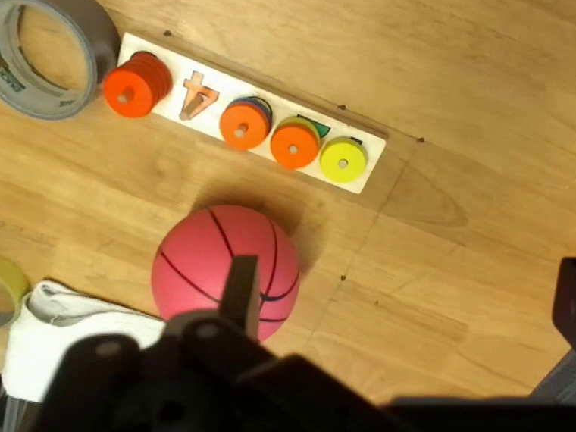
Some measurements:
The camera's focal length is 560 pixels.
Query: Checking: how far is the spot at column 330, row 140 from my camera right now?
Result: 433 mm
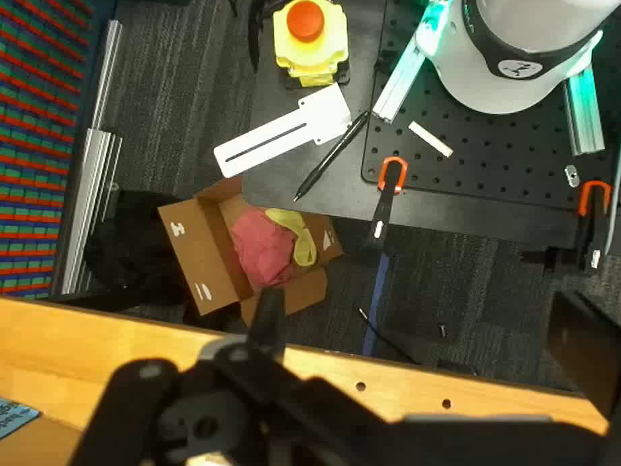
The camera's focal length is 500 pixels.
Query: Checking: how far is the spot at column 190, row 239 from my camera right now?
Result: 1239 mm
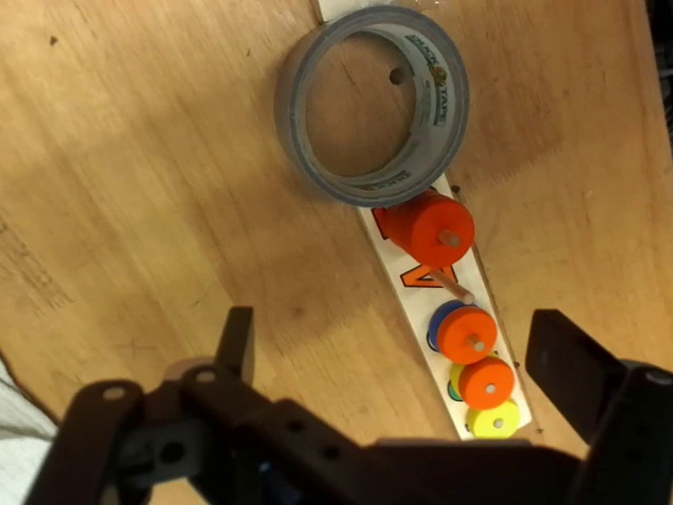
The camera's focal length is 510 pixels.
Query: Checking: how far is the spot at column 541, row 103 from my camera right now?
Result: 312 mm
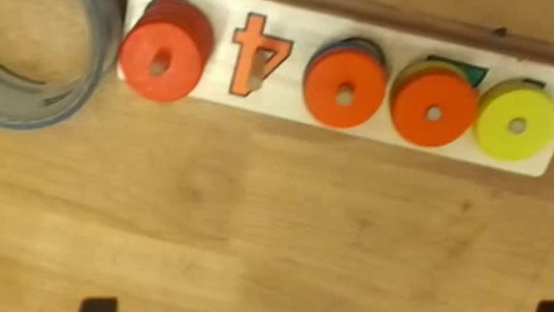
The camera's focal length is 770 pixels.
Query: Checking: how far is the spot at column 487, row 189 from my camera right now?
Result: 410 mm
